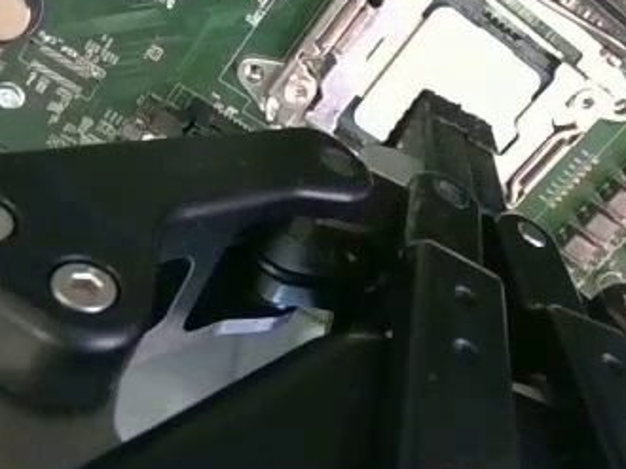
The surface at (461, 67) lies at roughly 20.4 cm from the camera.
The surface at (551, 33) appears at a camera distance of 20.5 cm.
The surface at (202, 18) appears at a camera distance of 20.8 cm.
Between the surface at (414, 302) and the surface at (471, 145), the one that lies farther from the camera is the surface at (471, 145).
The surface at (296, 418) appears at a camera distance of 7.7 cm.
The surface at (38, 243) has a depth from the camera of 7.8 cm.
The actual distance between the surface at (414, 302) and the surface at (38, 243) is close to 4.2 cm.
